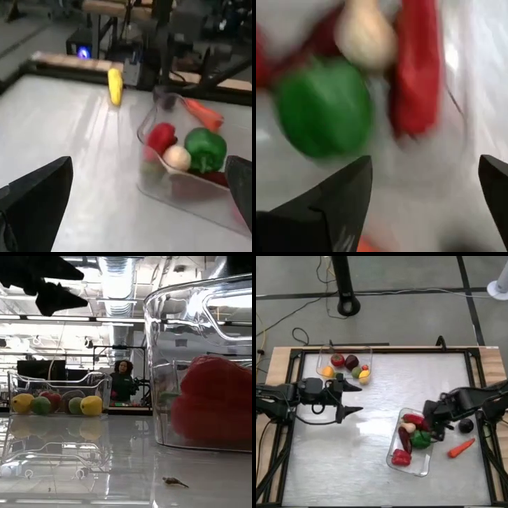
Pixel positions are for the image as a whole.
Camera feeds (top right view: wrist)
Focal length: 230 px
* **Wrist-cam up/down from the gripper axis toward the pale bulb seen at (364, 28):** Up
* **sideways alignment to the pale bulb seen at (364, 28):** Left by 3.8 cm
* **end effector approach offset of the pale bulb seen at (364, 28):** 8.2 cm
